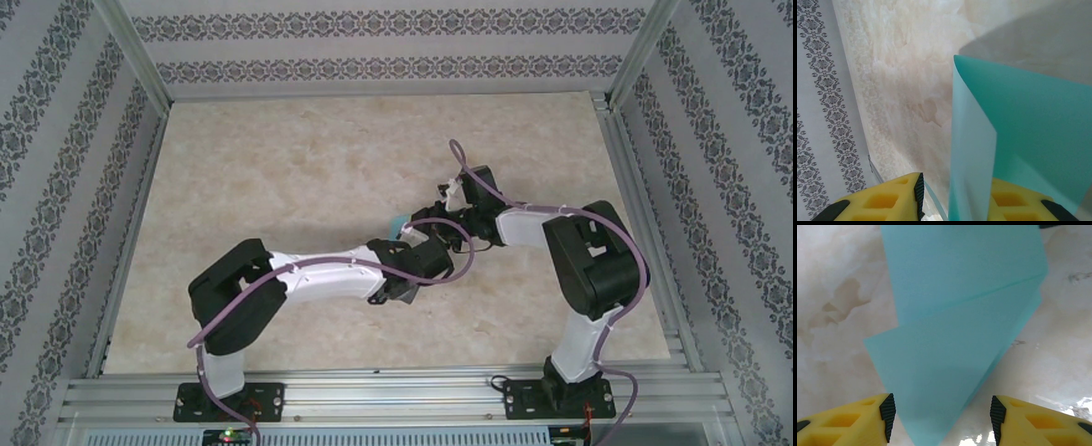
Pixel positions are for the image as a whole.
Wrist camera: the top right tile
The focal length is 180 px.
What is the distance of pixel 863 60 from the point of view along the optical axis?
373mm

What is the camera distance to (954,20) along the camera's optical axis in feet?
0.399

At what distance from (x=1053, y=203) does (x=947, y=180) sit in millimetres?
140

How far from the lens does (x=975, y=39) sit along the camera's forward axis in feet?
0.363

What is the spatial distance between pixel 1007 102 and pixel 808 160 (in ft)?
2.396

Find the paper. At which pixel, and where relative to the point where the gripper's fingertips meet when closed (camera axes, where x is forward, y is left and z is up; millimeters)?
(1027, 129), offset (1, -43, 26)

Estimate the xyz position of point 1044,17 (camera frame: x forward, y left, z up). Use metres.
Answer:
(0.076, -0.042, 0.040)

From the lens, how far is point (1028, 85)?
0.088m

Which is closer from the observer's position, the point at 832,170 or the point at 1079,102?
the point at 1079,102

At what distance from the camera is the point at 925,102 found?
187 millimetres

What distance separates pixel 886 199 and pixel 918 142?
6.28 inches

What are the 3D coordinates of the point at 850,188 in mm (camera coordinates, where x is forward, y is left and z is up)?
(709, 371, -301)

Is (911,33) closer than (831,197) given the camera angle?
Yes

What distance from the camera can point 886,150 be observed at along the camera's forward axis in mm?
408

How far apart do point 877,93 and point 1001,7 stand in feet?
0.976

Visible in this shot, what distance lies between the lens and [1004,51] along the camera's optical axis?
96 millimetres

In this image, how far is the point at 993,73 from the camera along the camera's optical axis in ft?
0.341

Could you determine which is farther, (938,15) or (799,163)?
(799,163)
